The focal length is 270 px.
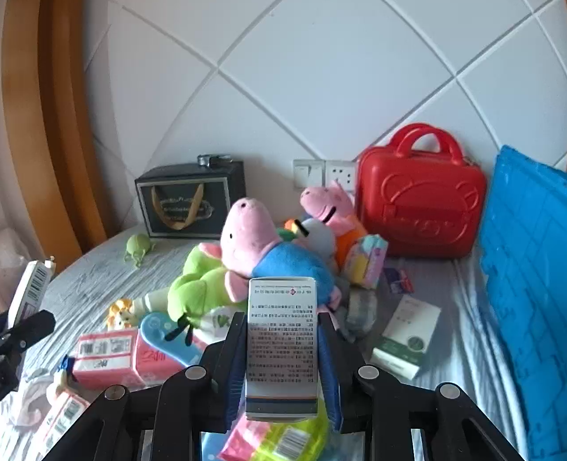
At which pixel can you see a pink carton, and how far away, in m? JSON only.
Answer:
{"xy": [119, 356], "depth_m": 0.316}

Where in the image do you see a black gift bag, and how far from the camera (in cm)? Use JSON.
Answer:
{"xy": [188, 200], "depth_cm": 64.2}

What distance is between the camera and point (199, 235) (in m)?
0.690

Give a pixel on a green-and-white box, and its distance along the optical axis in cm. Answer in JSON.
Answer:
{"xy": [404, 336], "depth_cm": 35.9}

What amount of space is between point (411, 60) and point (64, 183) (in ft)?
3.426

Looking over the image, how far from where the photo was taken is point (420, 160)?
1.602 ft

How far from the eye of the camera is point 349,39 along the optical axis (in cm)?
51.2

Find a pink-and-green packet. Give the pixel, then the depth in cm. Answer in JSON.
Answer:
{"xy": [278, 447], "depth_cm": 21.8}

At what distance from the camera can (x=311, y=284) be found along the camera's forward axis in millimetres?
117

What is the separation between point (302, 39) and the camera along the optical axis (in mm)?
529

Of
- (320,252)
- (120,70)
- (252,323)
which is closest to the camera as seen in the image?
(252,323)

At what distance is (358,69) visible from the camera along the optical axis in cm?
54.5

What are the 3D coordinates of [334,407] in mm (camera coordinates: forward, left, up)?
(67, -15, -52)

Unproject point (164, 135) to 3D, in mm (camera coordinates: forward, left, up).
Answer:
(688, 334, 271)

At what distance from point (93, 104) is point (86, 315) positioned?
2.123 ft

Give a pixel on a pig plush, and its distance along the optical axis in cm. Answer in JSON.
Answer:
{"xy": [263, 247], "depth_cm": 35.6}

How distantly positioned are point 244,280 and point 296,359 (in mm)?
262

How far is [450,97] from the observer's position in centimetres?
52.8

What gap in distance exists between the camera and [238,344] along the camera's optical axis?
93 mm

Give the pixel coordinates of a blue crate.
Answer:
(561, 301)

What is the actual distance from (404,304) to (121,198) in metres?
0.881

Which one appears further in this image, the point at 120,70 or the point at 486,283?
the point at 120,70

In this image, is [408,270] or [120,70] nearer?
[408,270]
